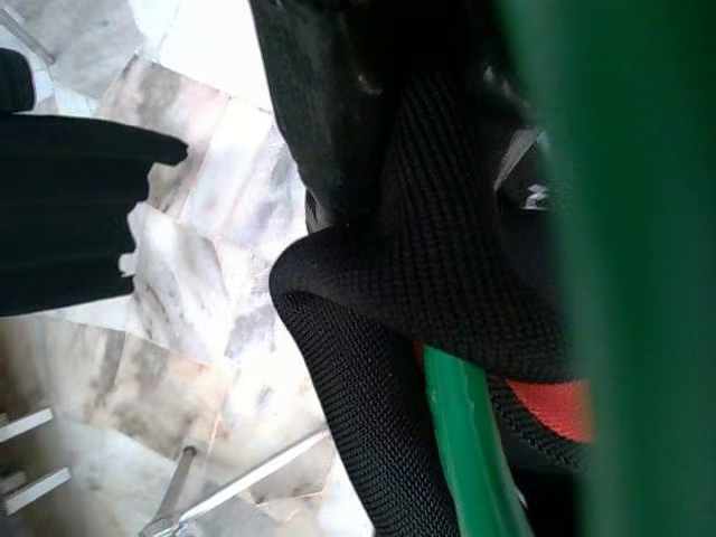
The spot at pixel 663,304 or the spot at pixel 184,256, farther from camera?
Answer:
The spot at pixel 184,256
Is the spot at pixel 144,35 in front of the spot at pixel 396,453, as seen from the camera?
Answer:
No
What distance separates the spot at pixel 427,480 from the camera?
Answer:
0.079 m
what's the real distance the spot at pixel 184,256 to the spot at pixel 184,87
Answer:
0.364 m
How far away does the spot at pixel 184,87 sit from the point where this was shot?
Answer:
0.921 m
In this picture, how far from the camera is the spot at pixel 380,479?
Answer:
0.083 m
